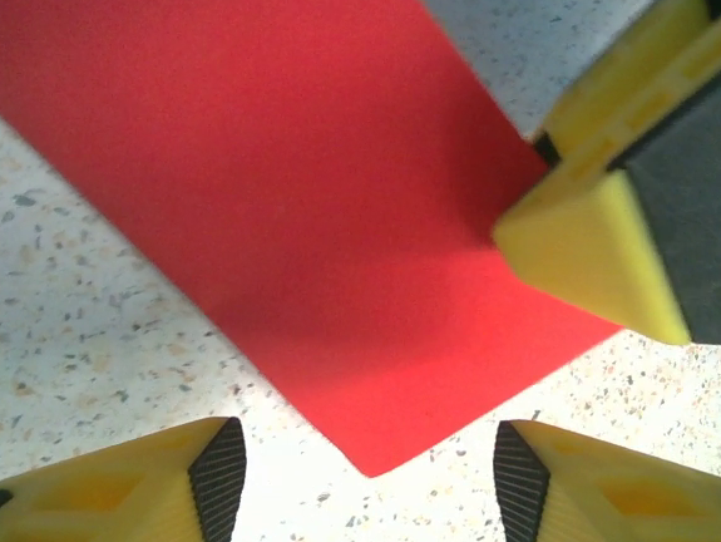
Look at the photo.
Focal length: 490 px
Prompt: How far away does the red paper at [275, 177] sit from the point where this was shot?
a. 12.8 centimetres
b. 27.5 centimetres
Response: a

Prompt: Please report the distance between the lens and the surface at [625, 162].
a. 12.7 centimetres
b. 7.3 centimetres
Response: b

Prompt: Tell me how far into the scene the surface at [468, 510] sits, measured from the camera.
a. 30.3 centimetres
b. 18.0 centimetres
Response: b

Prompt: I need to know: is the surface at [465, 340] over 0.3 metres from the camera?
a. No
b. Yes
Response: a

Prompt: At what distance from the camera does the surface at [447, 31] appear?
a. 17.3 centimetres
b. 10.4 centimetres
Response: a

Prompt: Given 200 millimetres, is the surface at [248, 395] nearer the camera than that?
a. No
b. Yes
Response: b

